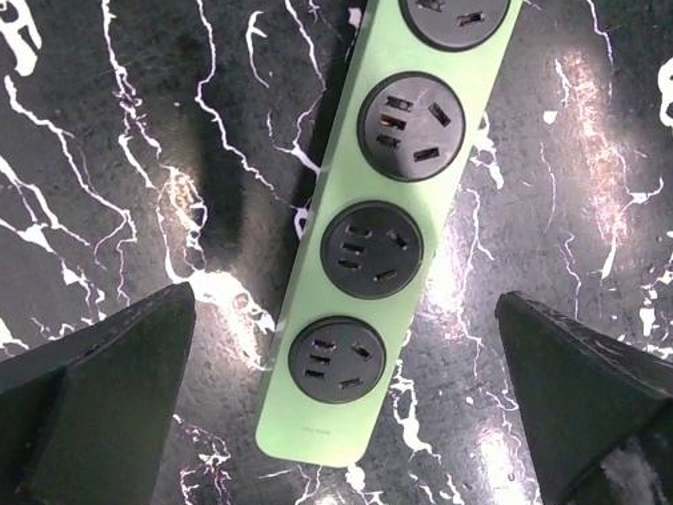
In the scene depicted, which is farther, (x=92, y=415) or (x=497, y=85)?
(x=497, y=85)

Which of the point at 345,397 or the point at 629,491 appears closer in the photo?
the point at 629,491

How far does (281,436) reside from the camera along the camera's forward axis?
0.677 feet

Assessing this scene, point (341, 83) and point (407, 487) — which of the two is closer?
point (341, 83)

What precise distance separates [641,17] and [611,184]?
0.228 feet

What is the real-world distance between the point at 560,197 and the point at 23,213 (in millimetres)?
220

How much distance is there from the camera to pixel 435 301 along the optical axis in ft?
0.752

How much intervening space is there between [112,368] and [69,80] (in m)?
0.139

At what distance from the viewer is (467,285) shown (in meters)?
0.229

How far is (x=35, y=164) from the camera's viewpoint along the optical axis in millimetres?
199

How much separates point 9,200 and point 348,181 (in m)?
0.132

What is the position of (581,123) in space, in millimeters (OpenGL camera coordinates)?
(104, 55, -214)

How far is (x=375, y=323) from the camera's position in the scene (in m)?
0.194

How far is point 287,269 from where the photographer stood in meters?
0.219

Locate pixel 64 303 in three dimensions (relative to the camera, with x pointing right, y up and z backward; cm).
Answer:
(-11.0, -2.0, -21.4)

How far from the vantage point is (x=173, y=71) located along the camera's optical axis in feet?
0.638

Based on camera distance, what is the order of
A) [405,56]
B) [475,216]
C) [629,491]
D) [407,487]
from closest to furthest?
[629,491] → [405,56] → [475,216] → [407,487]

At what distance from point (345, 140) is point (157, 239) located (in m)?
0.090

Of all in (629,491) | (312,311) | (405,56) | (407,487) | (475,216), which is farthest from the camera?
(407,487)

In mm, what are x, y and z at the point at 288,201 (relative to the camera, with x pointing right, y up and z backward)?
(-19, 21, -212)

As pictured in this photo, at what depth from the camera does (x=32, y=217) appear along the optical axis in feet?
0.670

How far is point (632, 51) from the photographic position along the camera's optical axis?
0.682 feet

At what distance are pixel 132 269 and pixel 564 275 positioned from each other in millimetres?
187
